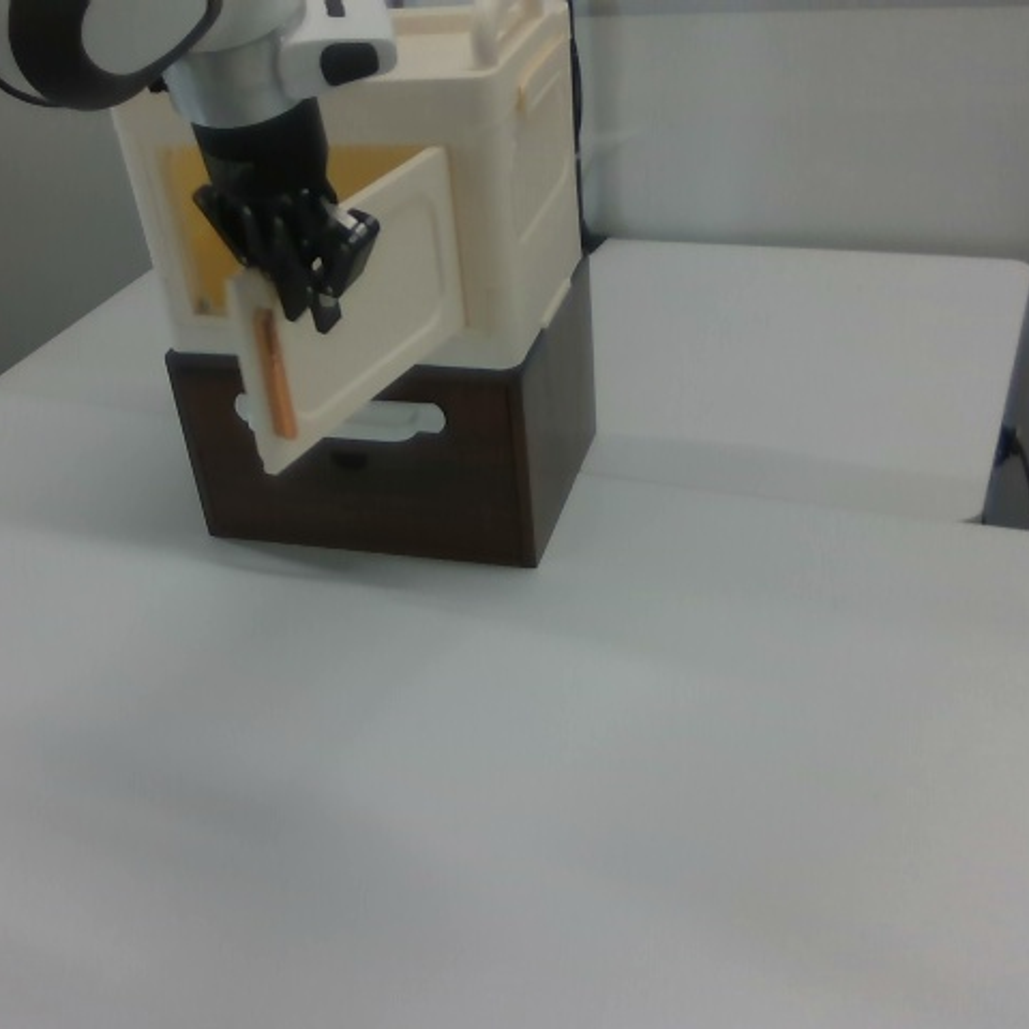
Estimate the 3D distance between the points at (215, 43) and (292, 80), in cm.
4.8
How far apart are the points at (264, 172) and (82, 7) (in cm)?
17.5
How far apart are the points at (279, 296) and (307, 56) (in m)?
0.20
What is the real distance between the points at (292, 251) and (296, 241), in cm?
1.0
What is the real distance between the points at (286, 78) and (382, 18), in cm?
6.7
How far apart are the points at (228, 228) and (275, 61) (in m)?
0.17
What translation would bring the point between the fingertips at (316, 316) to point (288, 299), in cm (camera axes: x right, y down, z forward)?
-1.8, -1.0, -1.3
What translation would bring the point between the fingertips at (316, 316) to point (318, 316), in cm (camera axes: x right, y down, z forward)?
0.3, 0.4, -2.5
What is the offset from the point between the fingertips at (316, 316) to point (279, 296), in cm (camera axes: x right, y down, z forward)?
-2.4, -1.1, -1.4
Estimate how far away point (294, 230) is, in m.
0.80
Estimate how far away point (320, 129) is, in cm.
76.2
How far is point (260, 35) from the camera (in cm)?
68.4
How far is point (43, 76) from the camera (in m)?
0.61
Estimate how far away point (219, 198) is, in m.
0.84
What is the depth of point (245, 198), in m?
0.76
